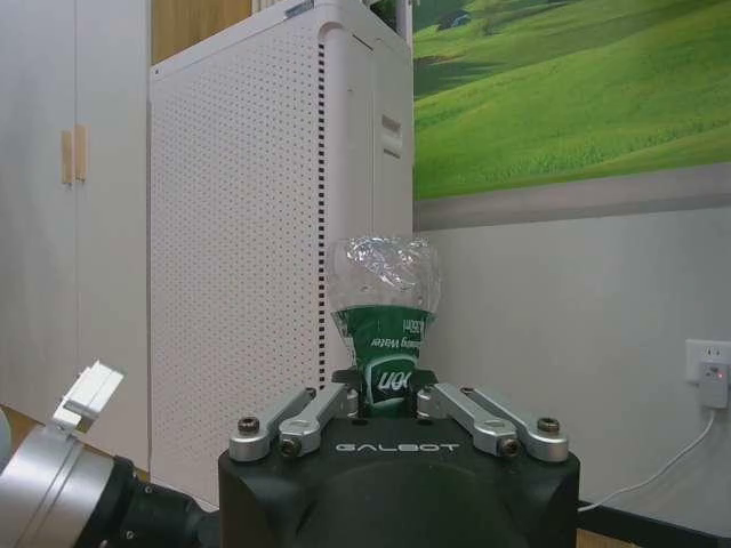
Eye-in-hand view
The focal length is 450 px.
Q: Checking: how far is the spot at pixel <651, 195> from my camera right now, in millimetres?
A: I'd estimate 904 mm.
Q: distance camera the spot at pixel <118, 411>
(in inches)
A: Its depth is about 47 in.
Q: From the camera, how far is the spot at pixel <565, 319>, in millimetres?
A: Close to 1002 mm.
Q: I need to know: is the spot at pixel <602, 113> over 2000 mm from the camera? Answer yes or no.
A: no
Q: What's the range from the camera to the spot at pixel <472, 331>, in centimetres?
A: Estimated at 113 cm.
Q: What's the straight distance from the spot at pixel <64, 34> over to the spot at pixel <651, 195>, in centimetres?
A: Approximately 168 cm.
